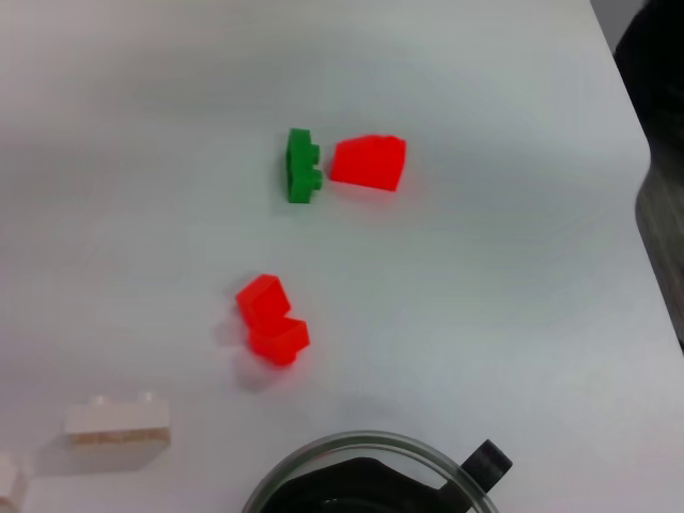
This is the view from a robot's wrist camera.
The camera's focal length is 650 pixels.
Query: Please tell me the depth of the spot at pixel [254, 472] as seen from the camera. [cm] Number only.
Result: 22
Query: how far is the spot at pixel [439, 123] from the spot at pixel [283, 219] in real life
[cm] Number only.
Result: 11
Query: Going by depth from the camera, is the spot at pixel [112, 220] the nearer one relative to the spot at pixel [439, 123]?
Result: yes
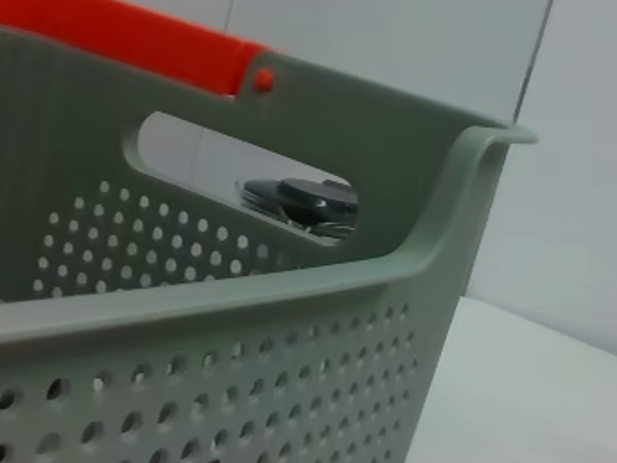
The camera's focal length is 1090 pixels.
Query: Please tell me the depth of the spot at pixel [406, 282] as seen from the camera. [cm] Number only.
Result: 29
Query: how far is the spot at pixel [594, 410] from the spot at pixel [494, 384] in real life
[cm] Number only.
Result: 7
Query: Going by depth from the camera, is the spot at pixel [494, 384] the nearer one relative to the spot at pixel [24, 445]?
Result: no
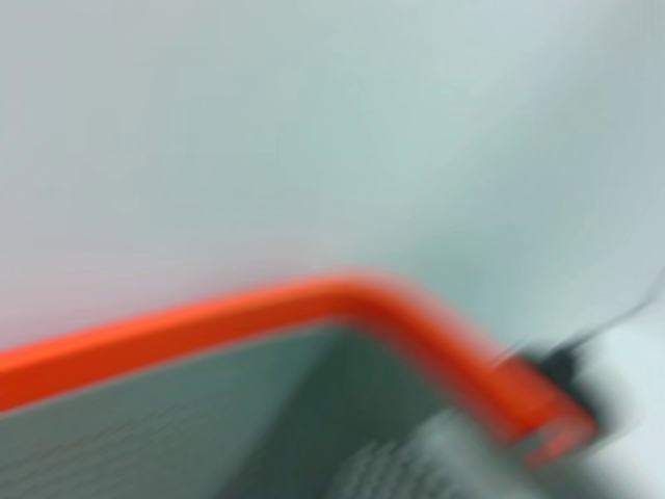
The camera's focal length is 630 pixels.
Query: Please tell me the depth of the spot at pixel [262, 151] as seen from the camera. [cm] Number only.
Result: 27
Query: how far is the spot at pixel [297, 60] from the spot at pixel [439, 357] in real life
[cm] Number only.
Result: 18
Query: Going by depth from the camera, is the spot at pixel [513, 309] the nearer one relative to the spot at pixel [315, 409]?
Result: no
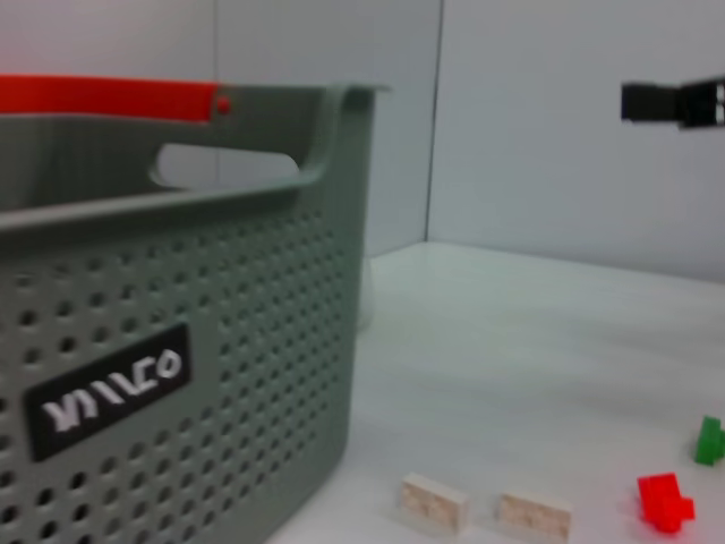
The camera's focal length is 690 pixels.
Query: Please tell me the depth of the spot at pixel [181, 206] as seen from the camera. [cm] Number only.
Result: 21
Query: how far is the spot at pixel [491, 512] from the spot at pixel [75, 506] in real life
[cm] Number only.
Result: 20
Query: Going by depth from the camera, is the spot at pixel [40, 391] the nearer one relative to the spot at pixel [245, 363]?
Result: yes
